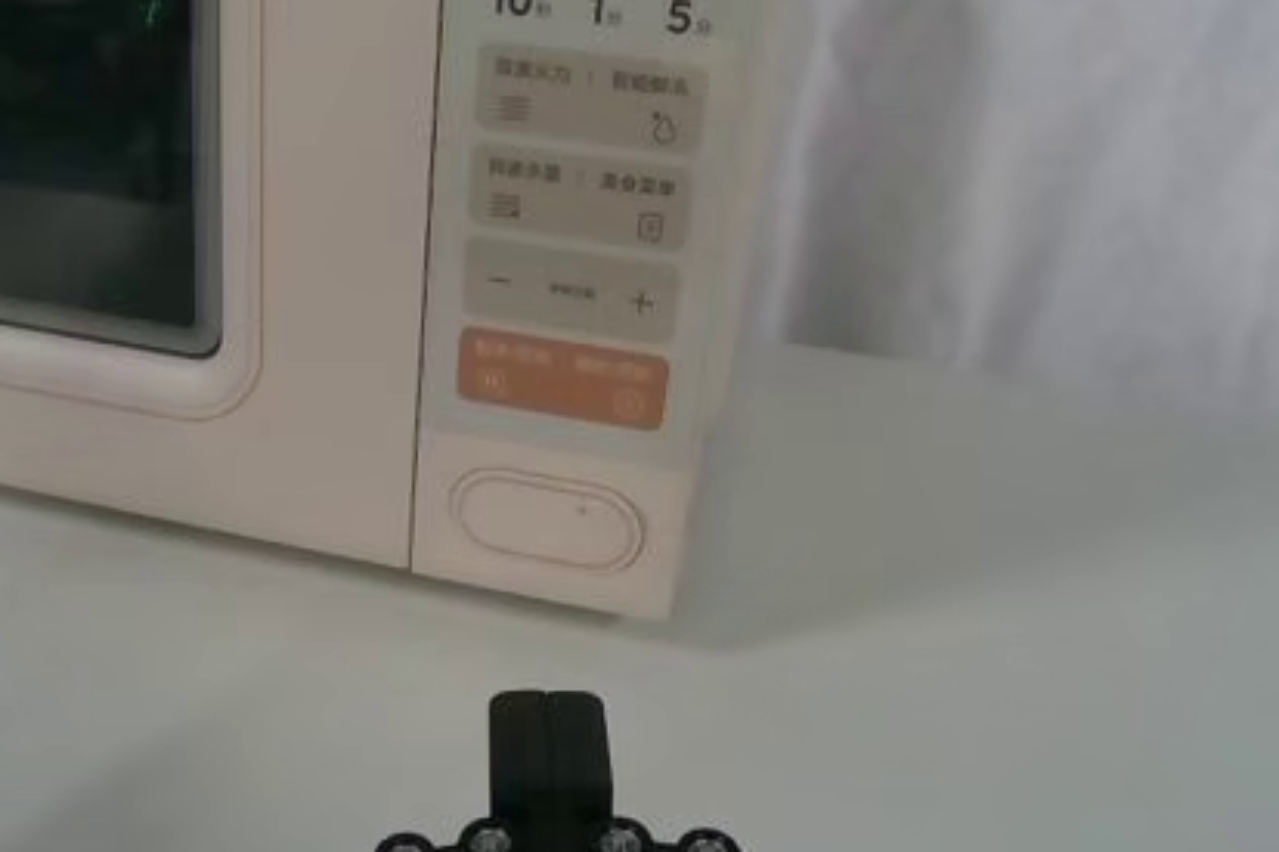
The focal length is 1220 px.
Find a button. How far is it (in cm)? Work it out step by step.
Position in the image: (571, 525)
Opposite edges: (454, 500), (643, 537)
Span in the image = sqrt((643 - 454)**2 + (537 - 500)**2) = 193 px
True span ~ 5.6 cm
Depth = focal length * true span / span in the image = 1220 * 5.6 / 193 = 35.4 cm
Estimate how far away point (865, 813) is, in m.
0.321
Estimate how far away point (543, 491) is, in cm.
35.6
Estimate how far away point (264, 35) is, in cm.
32.8
